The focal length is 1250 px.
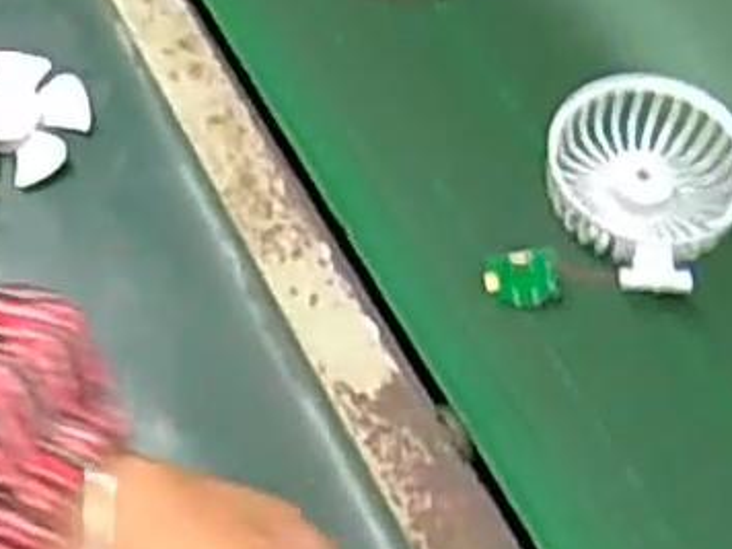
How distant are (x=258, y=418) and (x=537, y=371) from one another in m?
0.12

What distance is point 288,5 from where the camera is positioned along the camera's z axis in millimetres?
662

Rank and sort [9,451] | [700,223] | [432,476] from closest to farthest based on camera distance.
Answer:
[9,451] < [432,476] < [700,223]

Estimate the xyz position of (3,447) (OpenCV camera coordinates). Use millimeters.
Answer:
(-96, 46, 323)

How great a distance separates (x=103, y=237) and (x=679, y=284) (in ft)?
0.82

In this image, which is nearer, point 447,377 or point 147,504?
point 147,504

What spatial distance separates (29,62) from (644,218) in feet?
0.96

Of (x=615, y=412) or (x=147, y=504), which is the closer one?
(x=147, y=504)

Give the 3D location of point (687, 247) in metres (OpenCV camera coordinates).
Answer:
(0.140, -0.011, 0.553)

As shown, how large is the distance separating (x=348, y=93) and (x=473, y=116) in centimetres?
6.7

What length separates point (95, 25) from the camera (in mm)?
605

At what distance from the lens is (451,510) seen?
0.50 m

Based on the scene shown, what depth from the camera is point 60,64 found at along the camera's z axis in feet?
1.94

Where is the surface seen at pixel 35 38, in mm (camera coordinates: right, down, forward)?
(-159, -114, 600)

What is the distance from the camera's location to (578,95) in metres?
0.57

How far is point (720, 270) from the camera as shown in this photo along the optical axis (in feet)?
1.83

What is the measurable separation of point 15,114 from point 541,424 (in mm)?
278

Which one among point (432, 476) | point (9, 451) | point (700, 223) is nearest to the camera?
point (9, 451)

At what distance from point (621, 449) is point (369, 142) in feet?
0.63

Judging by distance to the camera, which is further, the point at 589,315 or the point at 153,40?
the point at 153,40

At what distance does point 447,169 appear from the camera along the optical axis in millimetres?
589

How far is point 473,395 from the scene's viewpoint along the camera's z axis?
540mm

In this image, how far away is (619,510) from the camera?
0.51 meters
